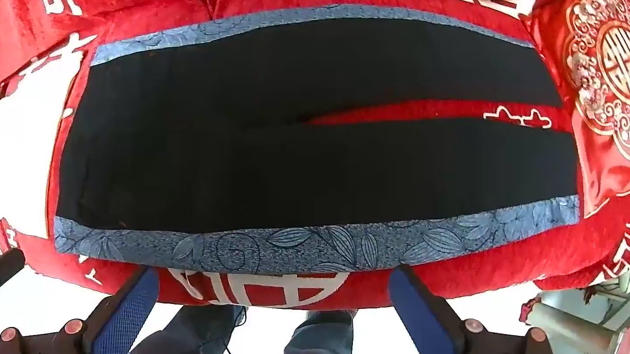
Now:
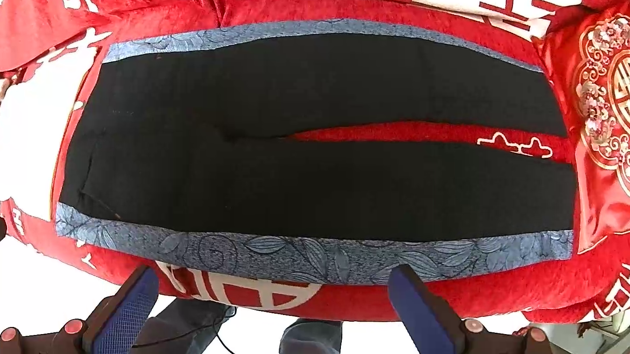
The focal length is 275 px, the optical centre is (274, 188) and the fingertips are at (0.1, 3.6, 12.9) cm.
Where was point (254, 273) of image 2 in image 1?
[279, 269]
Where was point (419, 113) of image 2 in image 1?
[424, 92]
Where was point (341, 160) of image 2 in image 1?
[357, 143]
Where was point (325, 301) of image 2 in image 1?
[353, 290]
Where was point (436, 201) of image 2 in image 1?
[453, 176]
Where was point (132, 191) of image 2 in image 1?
[135, 196]
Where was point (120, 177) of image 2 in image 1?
[121, 183]
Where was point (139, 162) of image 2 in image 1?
[140, 165]
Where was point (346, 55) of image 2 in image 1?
[349, 39]
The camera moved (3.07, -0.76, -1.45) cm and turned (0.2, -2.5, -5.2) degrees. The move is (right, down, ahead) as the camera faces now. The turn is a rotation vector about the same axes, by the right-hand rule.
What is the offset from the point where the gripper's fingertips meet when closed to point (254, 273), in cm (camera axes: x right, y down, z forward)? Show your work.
Same point in image 1: (279, 269)
Lens distortion: small
With the camera's turn undone = (279, 269) rotated by (-0.2, 2.5, 5.2) degrees = (284, 271)
Disparity in x = 284 - 254 = 30 px
Pixels from centre = 284 - 274 = 10 px
Depth = (focal length * move right - pixels from centre * move ahead) / disparity = (275 * 3.07 - 10 * (-1.45)) / 30 = (844.25 - (-14.5)) / 30 = 858.75 / 30 = 28.6 cm
Right of the camera ≈ -2.1 cm
Down from the camera ≈ 9.3 cm
Offset = (right, down, depth) - fingertips = (-2.1, 9.3, 28.6) - (0.1, 3.6, 12.9) = (-2.2, 5.7, 15.7) cm
If I closed now, would that point be between the fingertips? no
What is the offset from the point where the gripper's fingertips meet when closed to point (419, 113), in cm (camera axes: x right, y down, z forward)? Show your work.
Same point in image 1: (424, 92)
Lens distortion: too large to triangulate
Estimated depth ≈ 27.0 cm
Right of the camera ≈ 16.4 cm
Down from the camera ≈ -8.4 cm
Offset = (right, down, depth) - fingertips = (16.4, -8.4, 27.0) - (0.1, 3.6, 12.9) = (16.3, -12.0, 14.1) cm
If I closed now, would that point be between the fingertips? no
